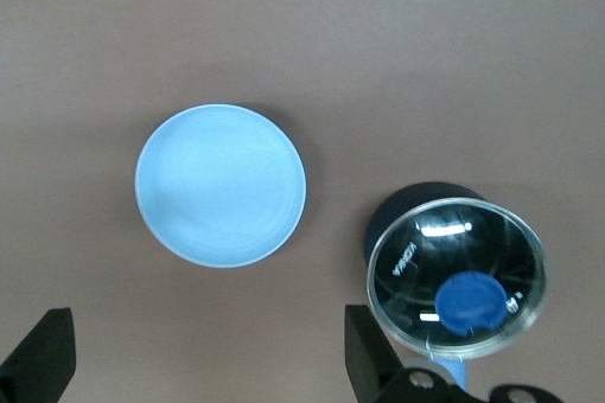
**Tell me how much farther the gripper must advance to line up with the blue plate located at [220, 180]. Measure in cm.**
38.3 centimetres

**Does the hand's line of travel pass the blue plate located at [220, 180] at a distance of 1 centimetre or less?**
No

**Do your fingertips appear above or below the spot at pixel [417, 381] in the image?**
Above

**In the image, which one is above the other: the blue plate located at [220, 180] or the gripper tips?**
The blue plate located at [220, 180]

